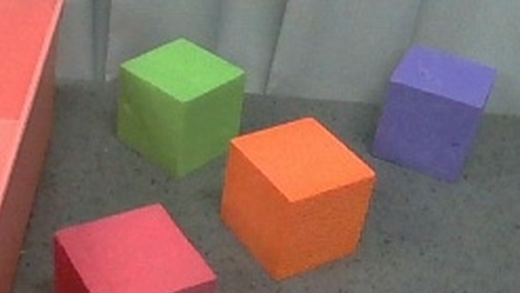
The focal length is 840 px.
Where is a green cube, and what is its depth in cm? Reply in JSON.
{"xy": [182, 95], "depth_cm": 53.8}
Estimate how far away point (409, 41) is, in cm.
62.0
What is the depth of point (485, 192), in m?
0.57
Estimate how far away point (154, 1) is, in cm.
61.2
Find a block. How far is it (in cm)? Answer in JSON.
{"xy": [300, 190], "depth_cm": 46.2}
